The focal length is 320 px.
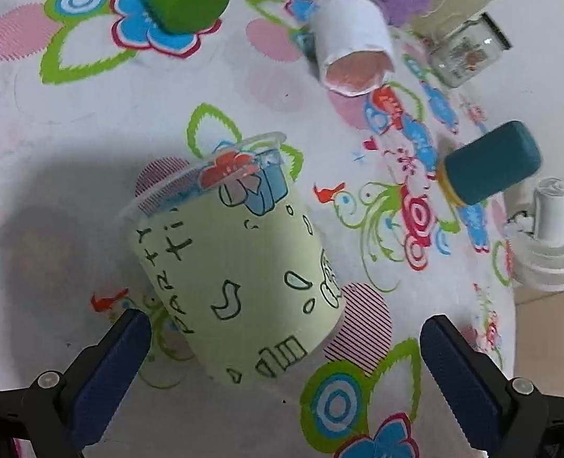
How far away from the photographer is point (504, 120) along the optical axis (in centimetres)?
58.9

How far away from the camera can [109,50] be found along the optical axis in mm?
156

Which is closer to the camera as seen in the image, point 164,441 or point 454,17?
point 164,441

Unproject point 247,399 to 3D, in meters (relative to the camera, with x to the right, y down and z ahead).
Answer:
(-0.016, 0.081, 0.137)

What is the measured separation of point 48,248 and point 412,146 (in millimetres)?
307

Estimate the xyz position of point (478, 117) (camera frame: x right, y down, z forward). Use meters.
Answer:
(0.365, -0.204, 0.494)

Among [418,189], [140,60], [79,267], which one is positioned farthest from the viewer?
[418,189]

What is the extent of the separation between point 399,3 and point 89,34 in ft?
1.443

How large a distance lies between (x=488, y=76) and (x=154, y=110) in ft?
2.194

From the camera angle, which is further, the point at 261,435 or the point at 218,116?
the point at 218,116

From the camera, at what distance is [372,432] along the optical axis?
16.5cm

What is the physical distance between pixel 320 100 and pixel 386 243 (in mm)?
121

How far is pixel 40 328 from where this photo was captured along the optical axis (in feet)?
0.329

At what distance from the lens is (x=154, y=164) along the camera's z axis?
15.2cm

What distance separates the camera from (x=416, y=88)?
36.2cm

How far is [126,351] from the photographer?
3.54 inches

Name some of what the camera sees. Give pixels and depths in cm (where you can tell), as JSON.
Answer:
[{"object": "tabletop", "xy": [17, 146], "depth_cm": 11.4}, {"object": "cup", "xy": [239, 267], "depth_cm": 9.1}, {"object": "glass jar", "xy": [470, 50]}]

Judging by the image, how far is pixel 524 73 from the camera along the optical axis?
0.478 meters
